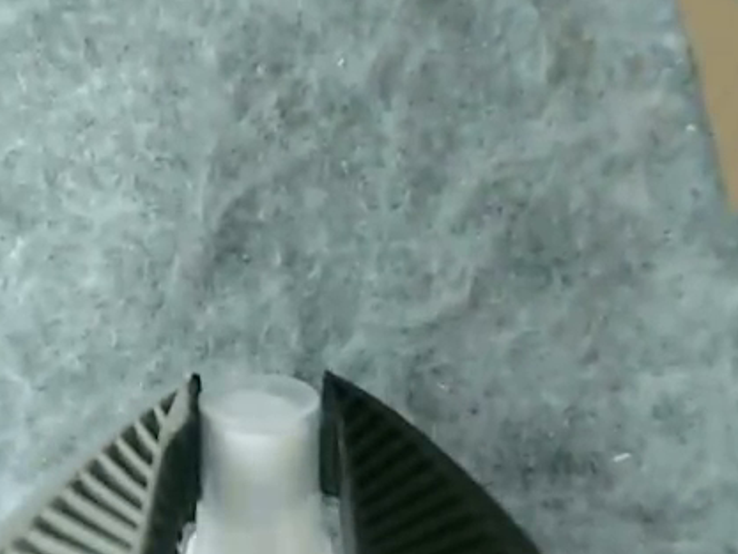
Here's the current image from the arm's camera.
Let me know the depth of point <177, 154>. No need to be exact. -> 135 mm
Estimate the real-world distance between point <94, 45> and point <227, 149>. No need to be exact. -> 28 mm
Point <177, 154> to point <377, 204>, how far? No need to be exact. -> 35 mm
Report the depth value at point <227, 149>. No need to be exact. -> 135 mm
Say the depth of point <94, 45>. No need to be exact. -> 133 mm
